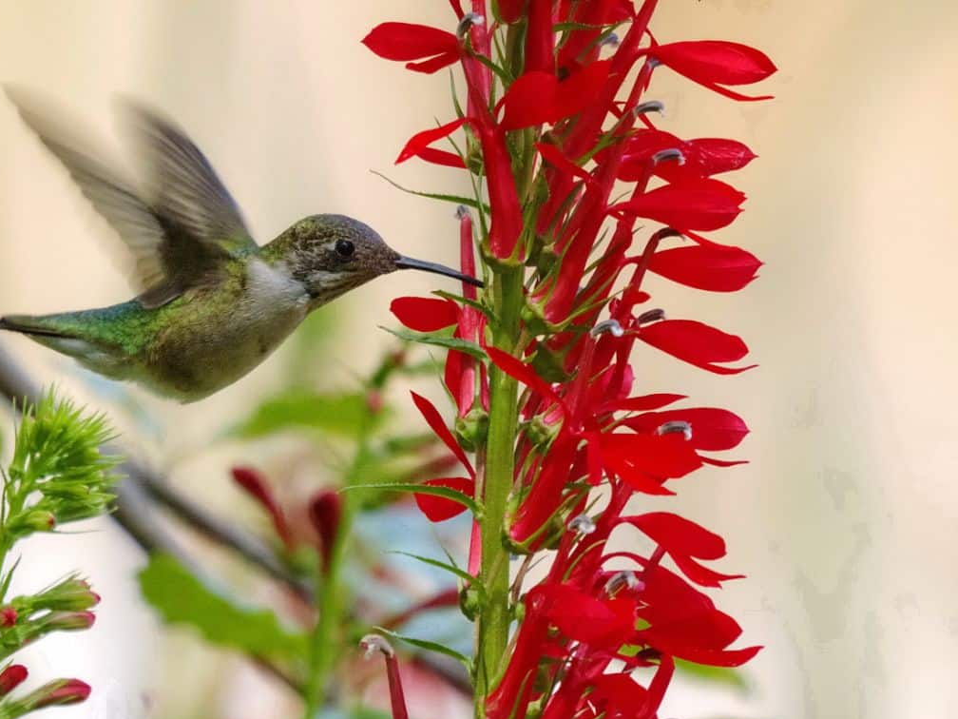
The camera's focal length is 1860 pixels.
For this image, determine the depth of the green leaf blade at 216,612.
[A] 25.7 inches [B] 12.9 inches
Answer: B
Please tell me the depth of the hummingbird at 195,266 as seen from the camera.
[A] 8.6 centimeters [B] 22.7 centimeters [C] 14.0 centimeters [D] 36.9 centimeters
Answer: D
